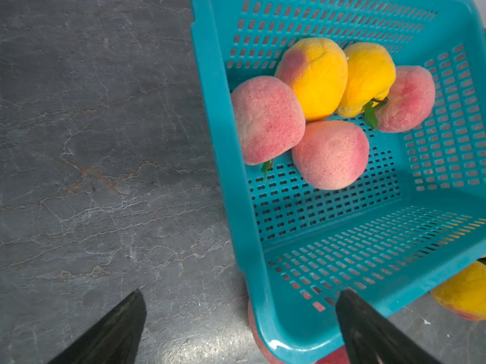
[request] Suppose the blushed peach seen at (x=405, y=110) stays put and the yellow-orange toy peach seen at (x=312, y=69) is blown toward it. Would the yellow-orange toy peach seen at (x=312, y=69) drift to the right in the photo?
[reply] Yes.
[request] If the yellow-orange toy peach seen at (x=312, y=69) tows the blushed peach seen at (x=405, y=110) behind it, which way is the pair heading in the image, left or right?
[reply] Left.
